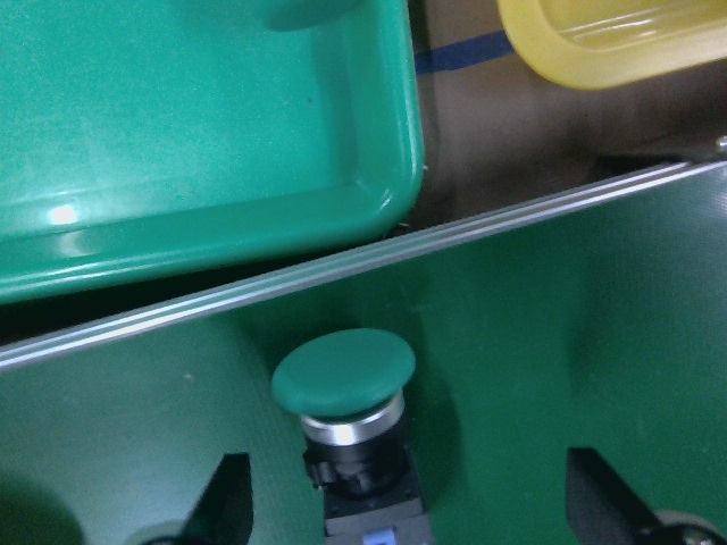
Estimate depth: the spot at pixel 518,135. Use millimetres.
221
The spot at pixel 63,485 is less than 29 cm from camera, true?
yep
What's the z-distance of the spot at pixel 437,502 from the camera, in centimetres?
17.8
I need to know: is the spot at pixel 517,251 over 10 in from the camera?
nope
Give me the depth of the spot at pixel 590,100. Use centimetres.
22.1
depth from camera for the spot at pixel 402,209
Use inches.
7.8
